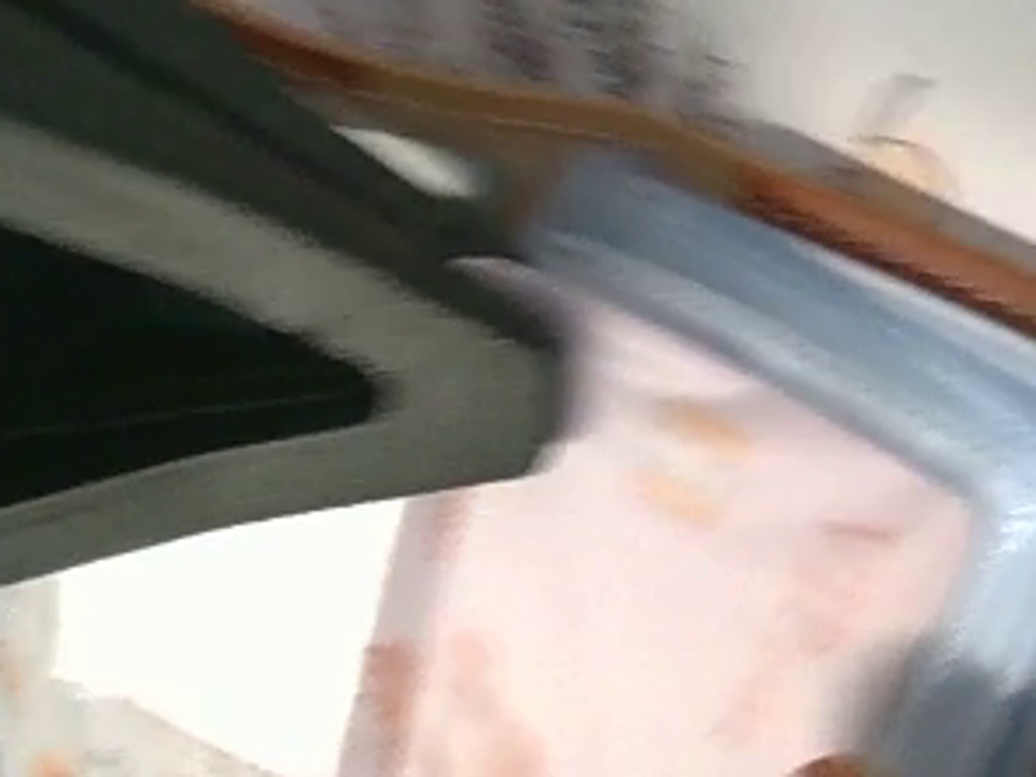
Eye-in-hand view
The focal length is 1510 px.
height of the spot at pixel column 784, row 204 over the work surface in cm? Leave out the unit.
0.0

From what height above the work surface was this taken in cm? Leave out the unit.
11.5

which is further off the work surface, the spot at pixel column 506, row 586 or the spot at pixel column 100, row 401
spot at pixel column 100, row 401

